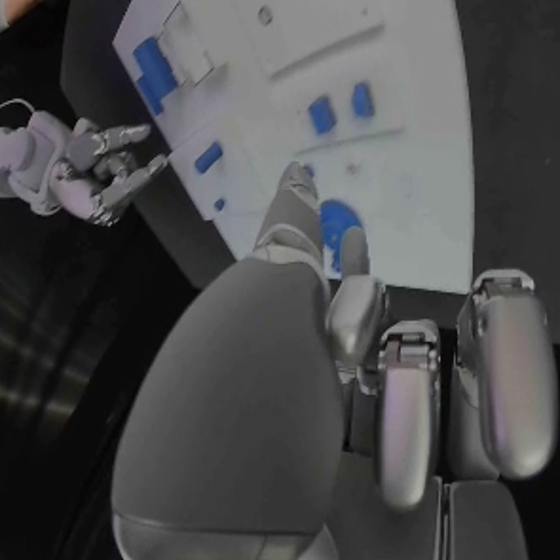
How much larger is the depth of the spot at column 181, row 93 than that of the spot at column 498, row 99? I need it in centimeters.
Roughly 15.8 centimeters.
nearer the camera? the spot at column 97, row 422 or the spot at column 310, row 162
That's the spot at column 310, row 162.
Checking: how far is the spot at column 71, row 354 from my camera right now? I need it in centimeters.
The camera is 81.7 centimeters from the spot at column 71, row 354.
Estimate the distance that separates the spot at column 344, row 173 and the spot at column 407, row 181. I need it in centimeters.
~6.1 centimeters
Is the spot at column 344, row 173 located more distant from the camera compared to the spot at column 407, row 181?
Yes.
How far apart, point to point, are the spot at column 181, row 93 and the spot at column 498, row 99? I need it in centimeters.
About 32.6 centimeters.
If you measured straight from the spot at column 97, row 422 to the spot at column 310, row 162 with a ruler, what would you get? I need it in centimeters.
It's about 123.4 centimeters.
